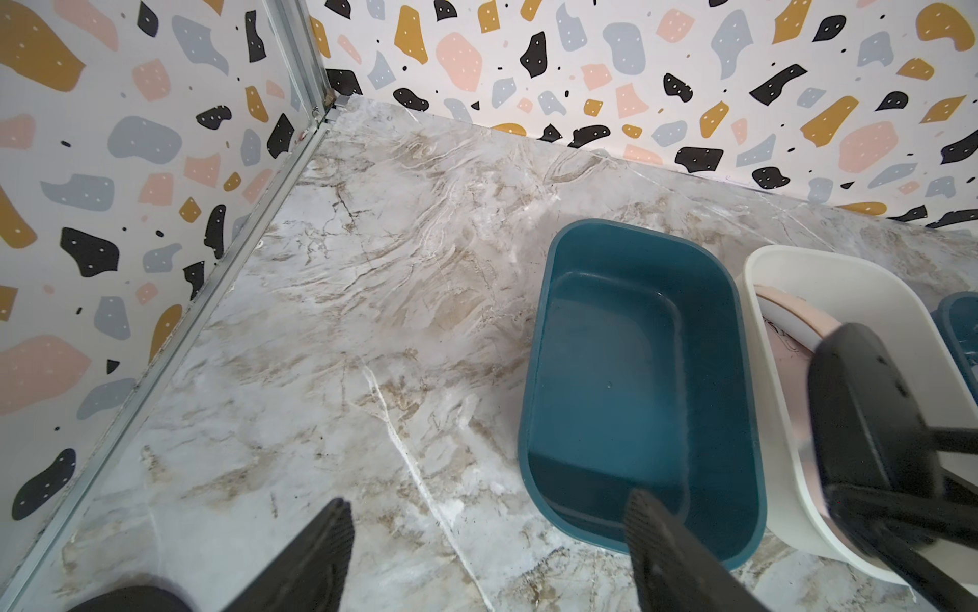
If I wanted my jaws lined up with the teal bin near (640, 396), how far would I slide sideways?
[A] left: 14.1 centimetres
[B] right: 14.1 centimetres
[B] right: 14.1 centimetres
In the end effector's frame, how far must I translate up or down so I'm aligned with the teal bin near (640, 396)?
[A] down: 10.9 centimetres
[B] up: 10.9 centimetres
[A] down: 10.9 centimetres
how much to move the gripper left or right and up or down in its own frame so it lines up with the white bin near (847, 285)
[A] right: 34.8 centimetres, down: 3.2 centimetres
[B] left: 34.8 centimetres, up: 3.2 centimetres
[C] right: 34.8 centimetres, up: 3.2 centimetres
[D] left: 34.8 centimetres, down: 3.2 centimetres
[A] right: 34.8 centimetres, down: 3.2 centimetres
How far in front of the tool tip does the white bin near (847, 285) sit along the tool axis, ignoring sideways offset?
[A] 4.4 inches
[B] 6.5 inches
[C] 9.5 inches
[C] 9.5 inches
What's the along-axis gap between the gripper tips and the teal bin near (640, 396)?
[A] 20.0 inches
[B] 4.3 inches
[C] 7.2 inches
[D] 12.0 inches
[C] 7.2 inches
